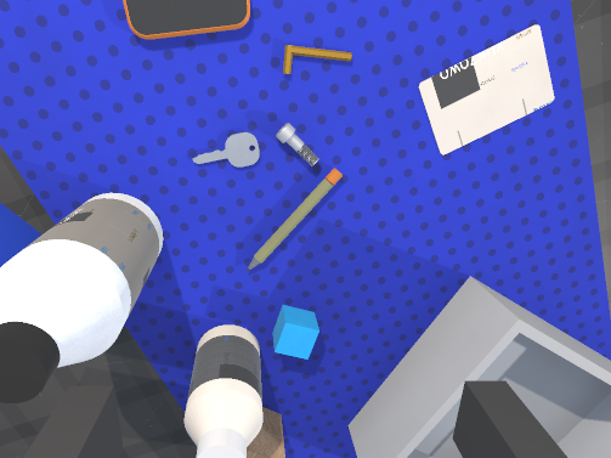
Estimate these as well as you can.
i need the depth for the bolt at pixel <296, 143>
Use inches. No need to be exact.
11 in

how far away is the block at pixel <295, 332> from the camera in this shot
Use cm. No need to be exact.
31 cm

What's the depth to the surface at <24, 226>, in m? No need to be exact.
0.28 m

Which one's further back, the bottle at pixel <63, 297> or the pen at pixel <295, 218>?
the pen

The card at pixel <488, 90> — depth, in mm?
300 mm

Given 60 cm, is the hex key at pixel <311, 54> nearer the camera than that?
yes

